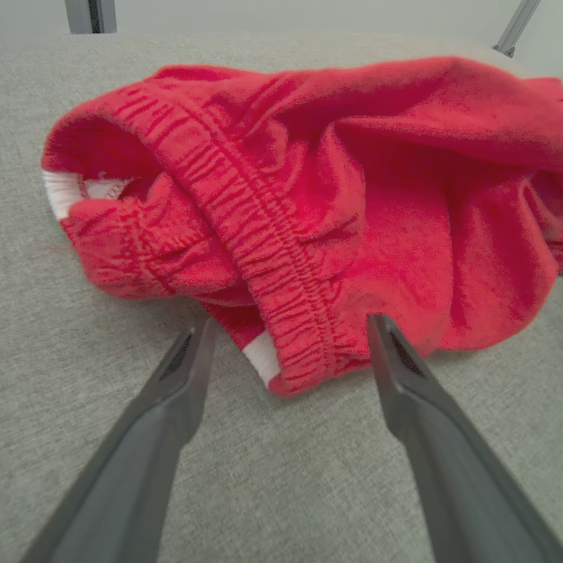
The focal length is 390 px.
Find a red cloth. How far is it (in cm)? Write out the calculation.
Pixel: (317, 198)
Edge pixels: (328, 69), (339, 374)
Apparent size = √((339 − 328)² + (374 − 69)²) = 305 px
Physical size ≈ 9.1 cm
Distance = focal length × physical size / apparent size = 390 × 9.1 / 305 = 11.6 cm
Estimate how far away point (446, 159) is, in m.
0.136
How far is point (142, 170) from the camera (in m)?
0.143
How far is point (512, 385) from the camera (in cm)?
17.6
